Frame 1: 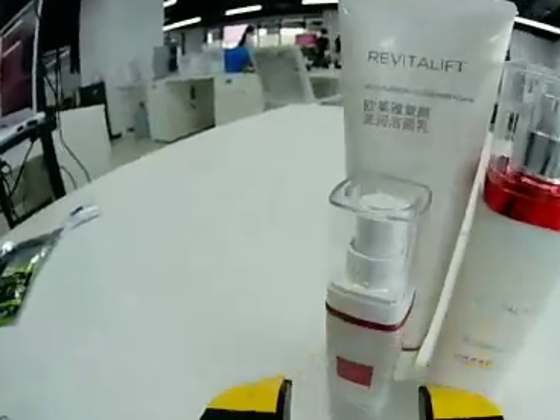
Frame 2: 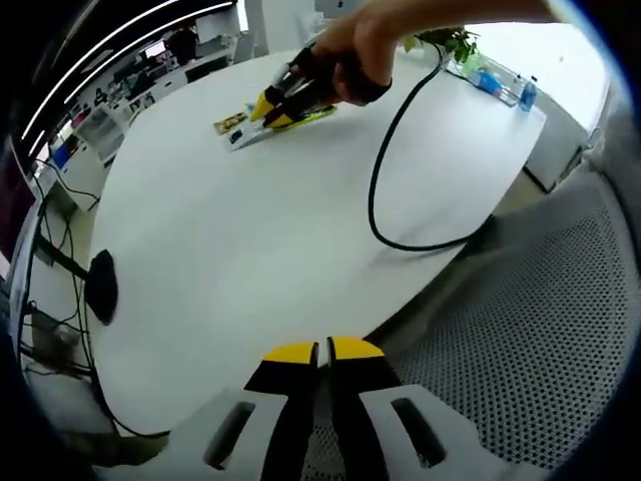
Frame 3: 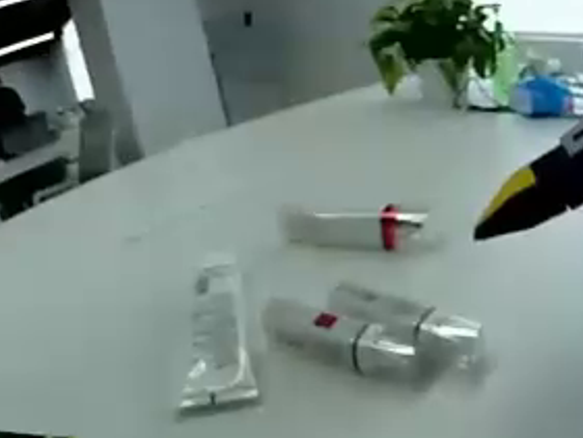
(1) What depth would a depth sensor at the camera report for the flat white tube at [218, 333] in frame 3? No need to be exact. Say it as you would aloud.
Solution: Twelve inches.
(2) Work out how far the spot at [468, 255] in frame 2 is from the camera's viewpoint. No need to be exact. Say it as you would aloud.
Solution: Seven inches.
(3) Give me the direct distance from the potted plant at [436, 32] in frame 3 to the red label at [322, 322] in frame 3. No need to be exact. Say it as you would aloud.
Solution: Thirty-eight inches.
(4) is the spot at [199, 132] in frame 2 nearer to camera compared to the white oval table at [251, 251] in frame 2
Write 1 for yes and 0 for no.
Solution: 0
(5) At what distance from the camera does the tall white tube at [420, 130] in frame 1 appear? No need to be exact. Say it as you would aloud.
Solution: Four inches.
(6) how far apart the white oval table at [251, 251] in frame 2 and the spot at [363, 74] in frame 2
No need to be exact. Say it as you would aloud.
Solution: Eight inches.
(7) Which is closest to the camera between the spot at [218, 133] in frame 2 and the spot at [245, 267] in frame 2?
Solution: The spot at [245, 267] in frame 2.
